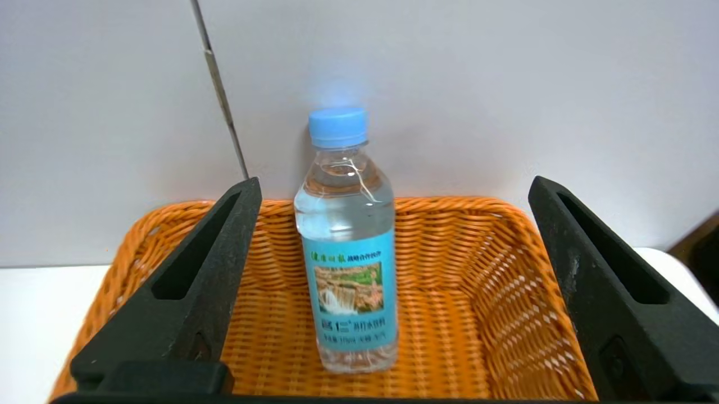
<question>Find out if the spot at (627, 86) is farther than 20 centimeters from the camera
True or false?</question>
<answer>True</answer>
<question>Guess how far the spot at (272, 368) is from the lens. Report lengths in cm.</question>
<answer>27.8 centimeters</answer>
<question>What's the depth to the spot at (623, 325) (cm)?</question>
<answer>7.3 centimeters</answer>
<question>Could you tell me how far apart the spot at (436, 222) and the spot at (271, 85) really are (cm)?</question>
<answer>15.9 centimeters</answer>
<question>Guess how far the spot at (436, 222) is from the lens. Report lengths in cm.</question>
<answer>29.0 centimeters</answer>
<question>Which sits in front relative to the camera, the spot at (271, 85) or the spot at (293, 163)?</question>
<answer>The spot at (271, 85)</answer>
